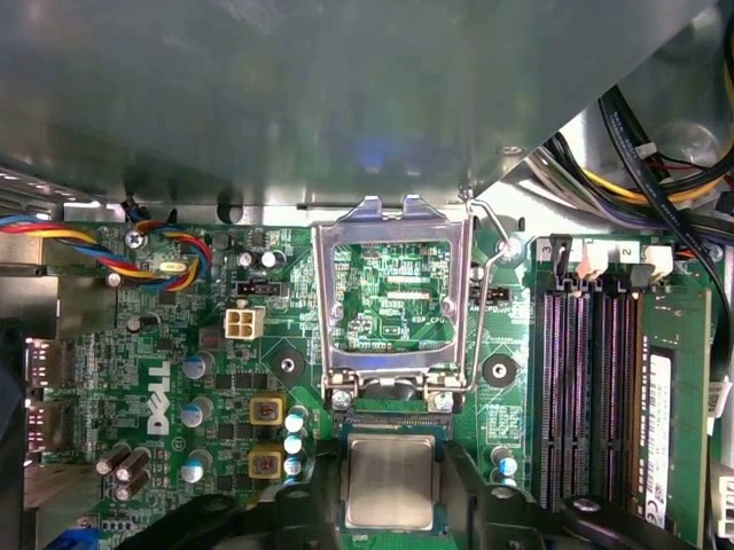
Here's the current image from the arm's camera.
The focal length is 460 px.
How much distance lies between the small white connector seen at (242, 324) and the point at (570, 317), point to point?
11.1 cm.

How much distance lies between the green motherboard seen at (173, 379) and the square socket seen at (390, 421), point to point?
7.8 cm.

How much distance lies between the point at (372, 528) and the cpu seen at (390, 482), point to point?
1.8 cm.

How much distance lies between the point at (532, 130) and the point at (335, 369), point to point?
10.2 cm.

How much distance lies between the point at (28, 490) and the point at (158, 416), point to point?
4.0 cm.

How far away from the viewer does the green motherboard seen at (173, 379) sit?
16.0 cm.

